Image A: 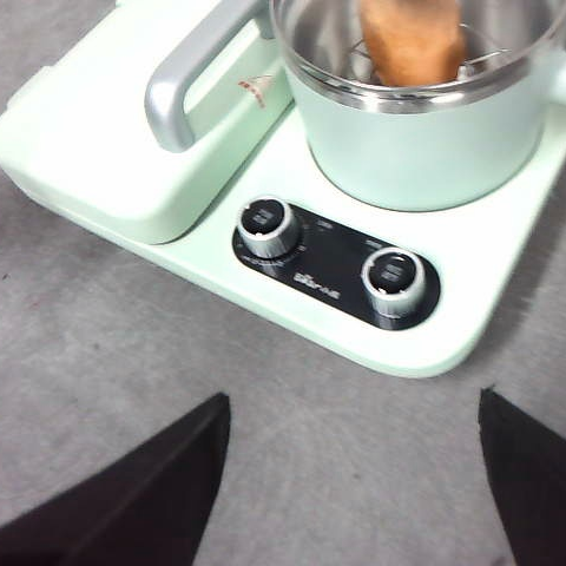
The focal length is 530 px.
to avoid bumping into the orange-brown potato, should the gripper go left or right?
left

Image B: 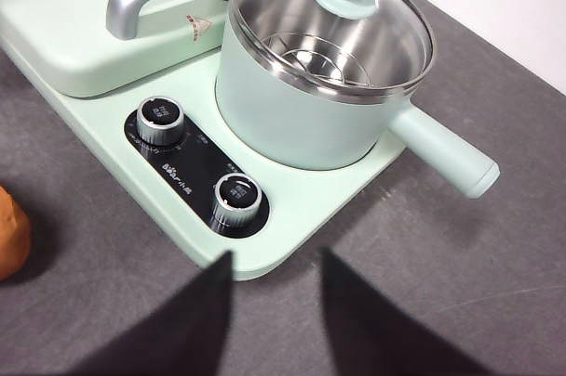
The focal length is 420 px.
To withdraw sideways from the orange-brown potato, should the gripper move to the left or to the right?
right

